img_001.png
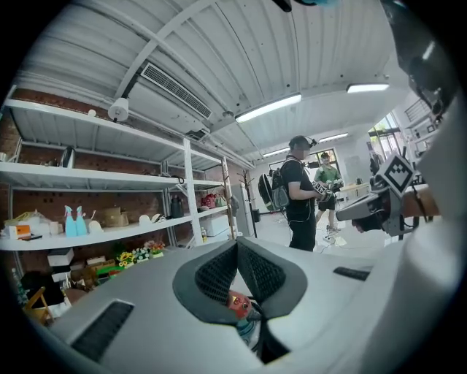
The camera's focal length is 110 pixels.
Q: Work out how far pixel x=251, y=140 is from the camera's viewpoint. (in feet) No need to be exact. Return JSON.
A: {"estimate_ft": 11}
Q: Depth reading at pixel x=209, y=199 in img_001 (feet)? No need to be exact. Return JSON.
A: {"estimate_ft": 6}
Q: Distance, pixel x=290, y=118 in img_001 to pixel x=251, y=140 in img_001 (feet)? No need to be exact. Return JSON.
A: {"estimate_ft": 4}
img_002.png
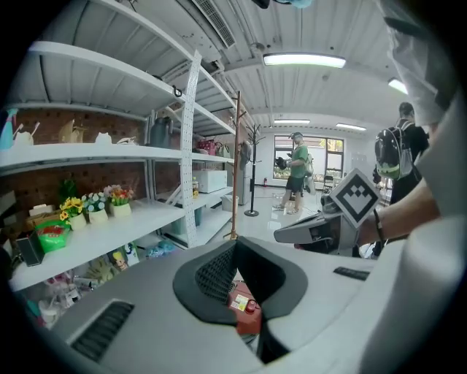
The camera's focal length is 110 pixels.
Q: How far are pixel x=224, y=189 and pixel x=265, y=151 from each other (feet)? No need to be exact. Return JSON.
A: {"estimate_ft": 14}
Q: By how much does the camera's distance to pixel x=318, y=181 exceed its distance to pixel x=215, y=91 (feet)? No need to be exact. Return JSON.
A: {"estimate_ft": 12}
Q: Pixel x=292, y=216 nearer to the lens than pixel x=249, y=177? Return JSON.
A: {"estimate": true}
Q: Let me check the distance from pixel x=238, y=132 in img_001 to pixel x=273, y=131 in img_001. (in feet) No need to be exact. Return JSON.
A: {"estimate_ft": 4}
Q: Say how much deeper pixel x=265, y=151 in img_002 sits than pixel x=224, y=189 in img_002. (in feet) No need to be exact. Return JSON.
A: {"estimate_ft": 11}
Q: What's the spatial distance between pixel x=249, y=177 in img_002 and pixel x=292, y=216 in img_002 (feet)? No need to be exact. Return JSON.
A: {"estimate_ft": 4}
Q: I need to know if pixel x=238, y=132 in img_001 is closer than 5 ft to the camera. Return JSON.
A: {"estimate": false}
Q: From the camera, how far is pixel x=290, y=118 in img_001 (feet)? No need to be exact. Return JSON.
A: {"estimate_ft": 8}
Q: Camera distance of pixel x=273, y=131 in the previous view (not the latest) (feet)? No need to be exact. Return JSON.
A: {"estimate_ft": 10}
